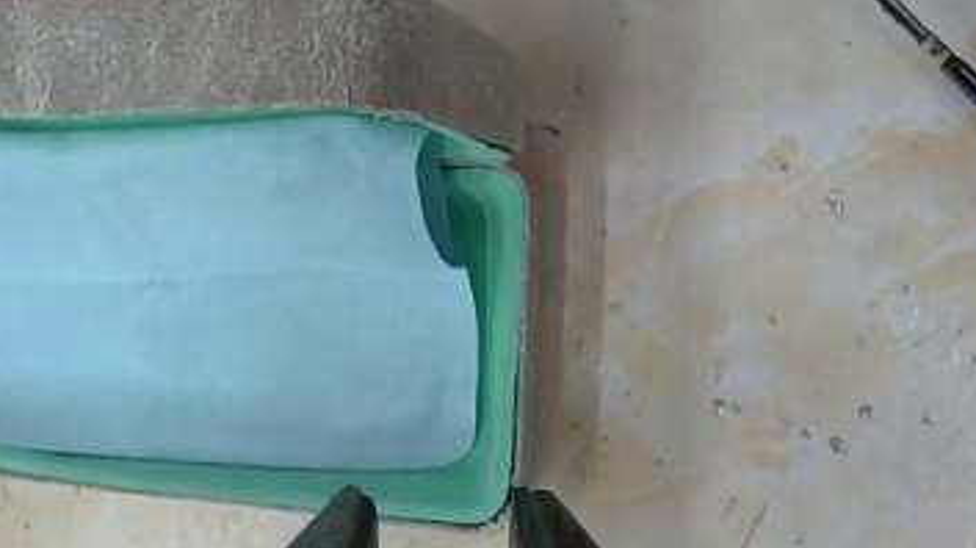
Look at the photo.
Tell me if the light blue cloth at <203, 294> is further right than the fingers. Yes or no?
no

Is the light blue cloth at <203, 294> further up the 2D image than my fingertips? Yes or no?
yes

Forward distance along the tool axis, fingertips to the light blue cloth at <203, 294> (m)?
about 0.072 m

